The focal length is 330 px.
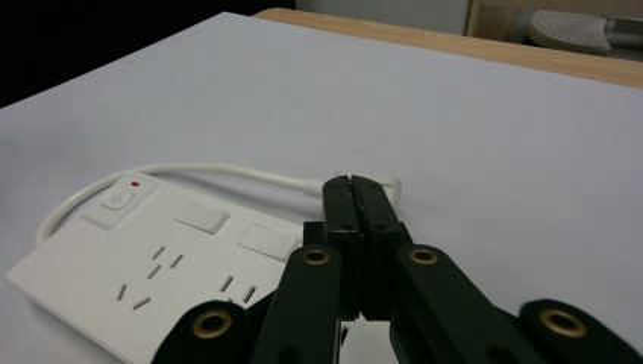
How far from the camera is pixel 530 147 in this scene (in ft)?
0.725

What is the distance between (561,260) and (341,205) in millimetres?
138

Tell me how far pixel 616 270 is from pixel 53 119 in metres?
0.458

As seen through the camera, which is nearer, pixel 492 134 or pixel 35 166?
pixel 492 134

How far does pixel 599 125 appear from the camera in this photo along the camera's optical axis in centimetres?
22.9

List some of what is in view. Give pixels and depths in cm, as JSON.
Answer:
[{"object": "white power strip", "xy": [152, 266], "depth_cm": 15.8}]

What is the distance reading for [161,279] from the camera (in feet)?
0.498

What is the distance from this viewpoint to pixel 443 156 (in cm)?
22.4

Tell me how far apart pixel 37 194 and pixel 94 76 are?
0.692ft

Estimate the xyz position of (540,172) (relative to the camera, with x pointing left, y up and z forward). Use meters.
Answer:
(-0.137, 0.006, 0.205)

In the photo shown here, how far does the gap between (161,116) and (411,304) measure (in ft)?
1.017

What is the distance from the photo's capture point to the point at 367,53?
1.153ft

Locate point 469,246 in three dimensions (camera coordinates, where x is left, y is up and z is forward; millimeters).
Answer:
(-78, -34, 173)

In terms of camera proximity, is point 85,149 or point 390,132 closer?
point 390,132

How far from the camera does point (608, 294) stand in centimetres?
14.8

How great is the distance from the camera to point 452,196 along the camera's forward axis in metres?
0.199

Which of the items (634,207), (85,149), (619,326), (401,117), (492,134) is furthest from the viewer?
(85,149)

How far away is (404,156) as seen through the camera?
22.9 cm
